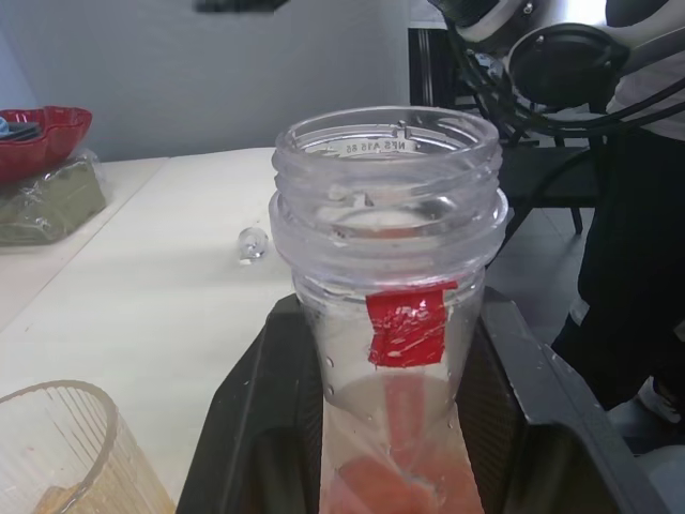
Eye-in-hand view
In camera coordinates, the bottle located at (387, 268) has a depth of 2.4 inches.
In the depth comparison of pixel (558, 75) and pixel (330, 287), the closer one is pixel (330, 287).
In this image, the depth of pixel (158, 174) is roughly 24.3 inches.
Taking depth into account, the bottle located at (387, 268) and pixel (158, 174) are 24.9 inches apart.
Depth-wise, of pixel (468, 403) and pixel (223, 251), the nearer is pixel (468, 403).
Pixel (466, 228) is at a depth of 2.4 inches.
